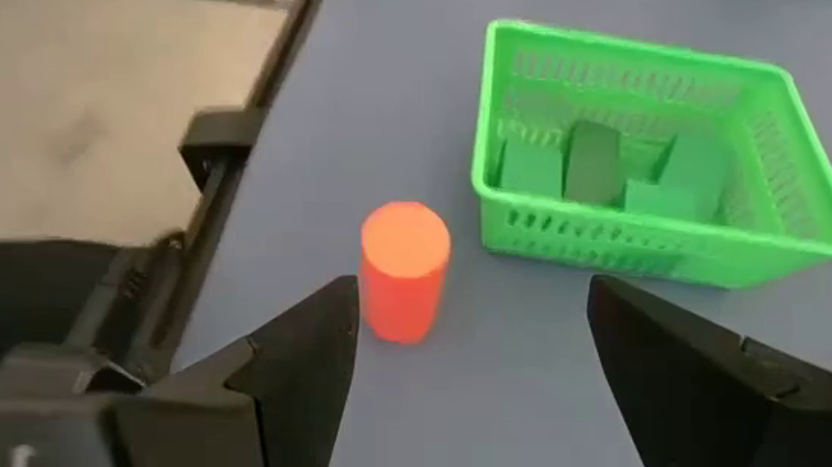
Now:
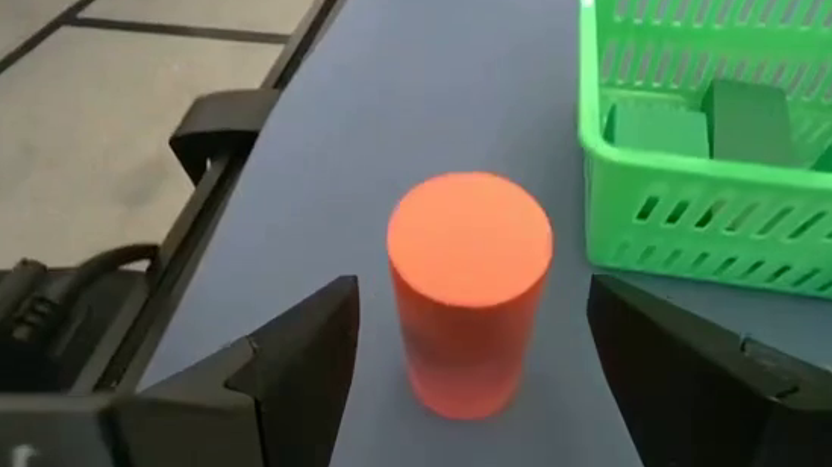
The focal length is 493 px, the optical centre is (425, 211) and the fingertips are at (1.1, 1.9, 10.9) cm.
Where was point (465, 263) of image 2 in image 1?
[403, 255]
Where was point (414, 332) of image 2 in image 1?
[374, 292]
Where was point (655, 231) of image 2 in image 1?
[519, 231]
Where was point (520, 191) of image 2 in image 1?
[434, 215]
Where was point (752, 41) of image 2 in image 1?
[601, 97]
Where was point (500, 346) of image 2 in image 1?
[424, 299]
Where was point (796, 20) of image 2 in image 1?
[628, 87]
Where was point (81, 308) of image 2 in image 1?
[155, 278]
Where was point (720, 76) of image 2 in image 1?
[582, 118]
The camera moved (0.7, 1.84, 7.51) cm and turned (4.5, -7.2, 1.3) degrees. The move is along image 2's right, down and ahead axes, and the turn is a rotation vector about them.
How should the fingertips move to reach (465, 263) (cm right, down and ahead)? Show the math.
Match in image 1: (403, 255)
Lens distortion: small
Corrected for the turn = (403, 255) rotated by (-4.5, 7.2, -1.3) degrees = (467, 294)
Shift in y = 294 - 263 = 31 px
Pixels from centre = 294 - 211 = 83 px
Depth = (focal length * move down - pixels from centre * move ahead) / shift = (493 * 1.84 - 83 * 7.51) / 31 = (907.12 - 623.33) / 31 = 283.79 / 31 = 9.2 cm
Right of the camera = (x - centre x) * depth / focal length = (465 - 425) * 9.2 / 493 = 0.7 cm
Down from the camera = (y - centre y) * depth / focal length = (263 - 211) * 9.2 / 493 = 1.0 cm
From the fingertips = (right, down, depth) - fingertips = (0.7, 1.0, 9.2) - (1.1, 1.9, 10.9) = (-0.4, -0.9, -1.7) cm
Is that point where the fingertips would close? maybe
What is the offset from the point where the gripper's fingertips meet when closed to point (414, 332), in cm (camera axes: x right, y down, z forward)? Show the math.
Match in image 1: (374, 292)
Lens distortion: small
Corrected for the turn = (374, 292) rotated by (-4.5, 7.2, -1.3) degrees = (438, 332)
Shift in x = 438 - 414 = 24 px
Pixels from centre = 438 - 425 = 13 px
Depth = (focal length * move right - pixels from centre * move ahead) / shift = (493 * 0.7 - 13 * 7.51) / 24 = (345.1 - 97.63) / 24 = 247.47 / 24 = 10.3 cm
Right of the camera = (x - centre x) * depth / focal length = (414 - 425) * 10.3 / 493 = -0.2 cm
Down from the camera = (y - centre y) * depth / focal length = (332 - 211) * 10.3 / 493 = 2.5 cm
From the fingertips = (right, down, depth) - fingertips = (-0.2, 2.5, 10.3) - (1.1, 1.9, 10.9) = (-1.3, 0.6, -0.6) cm
Is that point where the fingertips would close? yes
